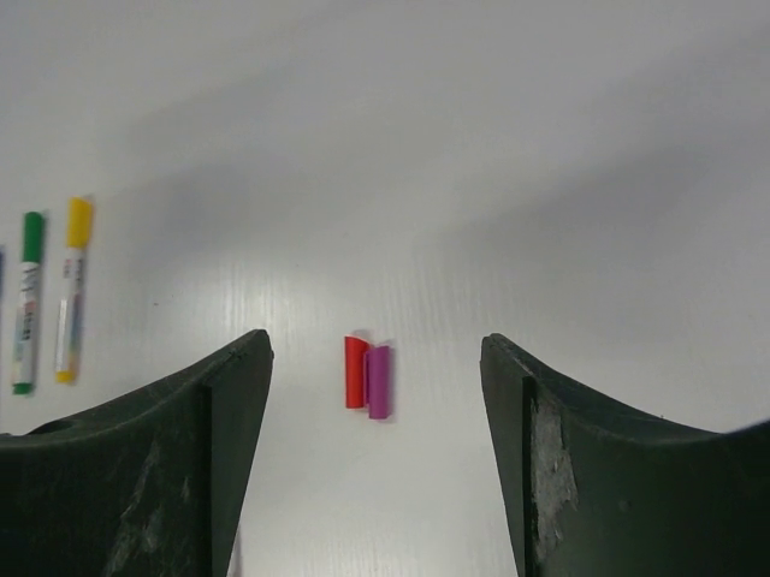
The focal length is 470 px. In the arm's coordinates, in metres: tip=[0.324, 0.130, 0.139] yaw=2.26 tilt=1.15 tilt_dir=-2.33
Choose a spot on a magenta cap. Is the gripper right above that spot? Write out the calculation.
Magenta cap: at (378, 357)
Where the gripper would land: (451, 369)
Error right in the image ≈ -0.041 m
Error up in the image ≈ 0.007 m
Image right, in the arm's axes = (cos(yaw), sin(yaw)) = (cos(2.26), sin(2.26)) = (-0.636, 0.772)
Image up, in the arm's axes = (-sin(yaw), cos(yaw)) = (-0.772, -0.636)
Move = error right × image right + error up × image up = -0.041 × (-0.636, 0.772) + 0.007 × (-0.772, -0.636) = (0.021, -0.036) m
Target = tip + move = (0.324, 0.130) + (0.021, -0.036) = (0.345, 0.094) m
Distance to move = √(0.021² + (-0.036)²) = 0.042 m
Lined up (within 0.02 m)? 0.042 ≥ 0.02, so no
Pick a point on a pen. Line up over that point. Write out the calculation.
Pen: at (81, 209)
Where the gripper would land: (451, 369)
Error right in the image ≈ -0.282 m
Error up in the image ≈ 0.126 m
Image right, in the arm's axes = (cos(yaw), sin(yaw)) = (cos(2.26), sin(2.26)) = (-0.636, 0.772)
Image up, in the arm's axes = (-sin(yaw), cos(yaw)) = (-0.772, -0.636)
Move = error right × image right + error up × image up = -0.282 × (-0.636, 0.772) + 0.126 × (-0.772, -0.636) = (0.082, -0.298) m
Target = tip + move = (0.324, 0.130) + (0.082, -0.298) = (0.406, -0.168) m
Distance to move = √(0.082² + (-0.298)²) = 0.309 m
Lined up before the move (within 0.02 m)? 0.309 ≥ 0.02, so no
